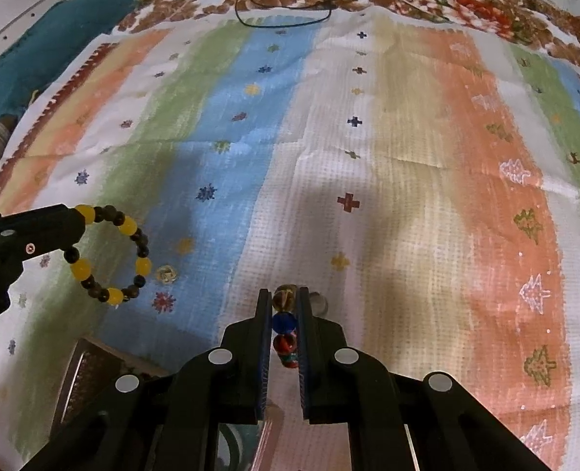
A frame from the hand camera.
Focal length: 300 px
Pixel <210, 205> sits 27.9 cm from the camera.
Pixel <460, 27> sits 43.0 cm from the camera.
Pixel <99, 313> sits 23.2 cm from the camera.
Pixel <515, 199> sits 24.1 cm from the camera.
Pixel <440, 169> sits 26.6 cm from the camera.
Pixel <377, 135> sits 29.7 cm from the camera.
